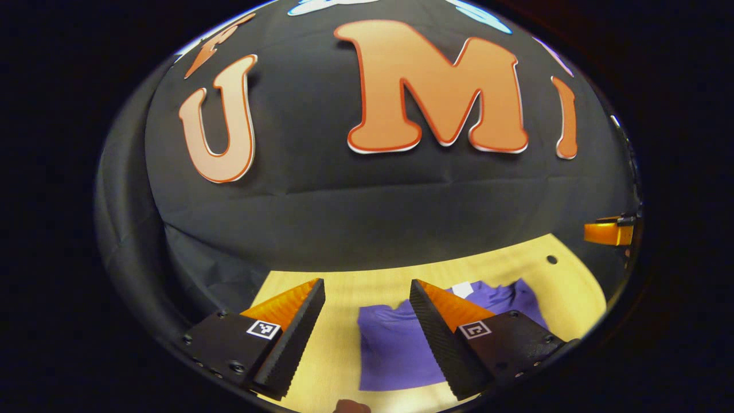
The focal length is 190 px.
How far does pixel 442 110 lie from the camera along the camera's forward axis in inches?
9.33

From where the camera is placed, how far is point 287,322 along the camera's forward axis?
0.076 m

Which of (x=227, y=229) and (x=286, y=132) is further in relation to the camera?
(x=227, y=229)

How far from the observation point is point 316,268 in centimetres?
49.7

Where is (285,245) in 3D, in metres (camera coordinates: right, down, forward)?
(-0.211, 0.101, 0.439)

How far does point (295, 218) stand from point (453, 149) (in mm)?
360

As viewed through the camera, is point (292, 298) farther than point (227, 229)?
No

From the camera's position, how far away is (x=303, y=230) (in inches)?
15.91

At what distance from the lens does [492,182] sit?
31.9 cm

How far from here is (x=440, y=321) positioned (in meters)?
0.079

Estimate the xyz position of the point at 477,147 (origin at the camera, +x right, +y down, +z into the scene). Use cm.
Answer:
(21.1, -13.6, 28.1)

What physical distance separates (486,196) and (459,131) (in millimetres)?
178

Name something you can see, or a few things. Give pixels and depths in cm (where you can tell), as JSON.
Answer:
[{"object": "black cloth wall", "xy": [367, 217], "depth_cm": 37.6}, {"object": "purple garment", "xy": [396, 349]}, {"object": "wooden table", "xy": [339, 356]}, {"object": "white tag", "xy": [462, 290]}]

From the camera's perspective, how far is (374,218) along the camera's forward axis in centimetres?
37.8

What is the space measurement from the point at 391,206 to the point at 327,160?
0.158 m

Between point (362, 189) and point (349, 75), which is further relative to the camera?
point (362, 189)

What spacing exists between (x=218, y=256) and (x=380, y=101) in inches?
29.03

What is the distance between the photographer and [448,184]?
33.0 cm
